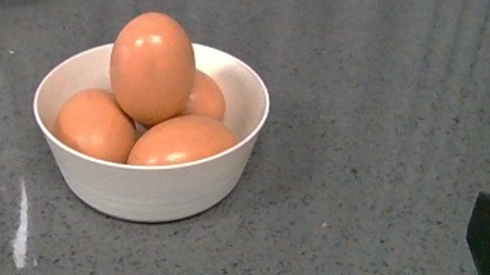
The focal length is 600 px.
the egg at pixel <153, 54> width across - 42 millimetres.
the egg at pixel <153, 54> range from camera - 283 millimetres.
